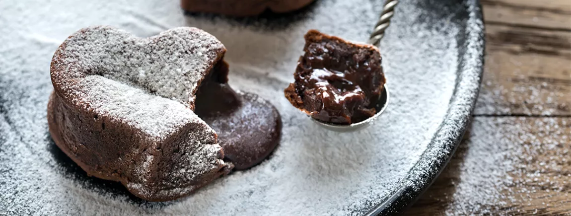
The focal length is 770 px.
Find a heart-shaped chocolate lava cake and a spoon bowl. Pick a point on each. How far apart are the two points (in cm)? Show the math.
Heart-shaped chocolate lava cake: pixel (155, 110), depth: about 28.8 cm
Spoon bowl: pixel (361, 124), depth: about 31.6 cm
Gap across the image: about 8.0 cm
Depth gap = 31.6 - 28.8 = 2.8 cm
Total distance = sqrt(gap across the image^2 + depth gap^2) = sqrt(8.0^2 + 2.8^2) = 8.5 cm
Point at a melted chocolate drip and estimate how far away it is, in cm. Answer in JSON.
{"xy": [237, 119], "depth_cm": 32.2}
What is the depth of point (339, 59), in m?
0.32
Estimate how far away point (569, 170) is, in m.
0.34
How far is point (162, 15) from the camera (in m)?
0.37
